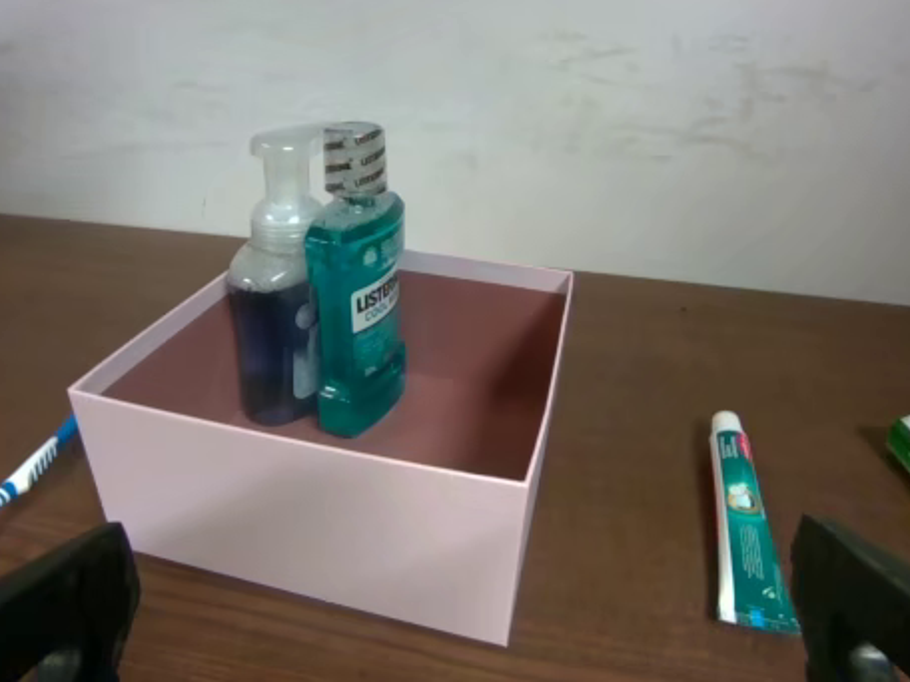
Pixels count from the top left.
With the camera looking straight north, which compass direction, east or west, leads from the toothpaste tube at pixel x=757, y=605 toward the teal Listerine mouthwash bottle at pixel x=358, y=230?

West.

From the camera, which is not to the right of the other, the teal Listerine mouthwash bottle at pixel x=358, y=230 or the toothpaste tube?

The teal Listerine mouthwash bottle.

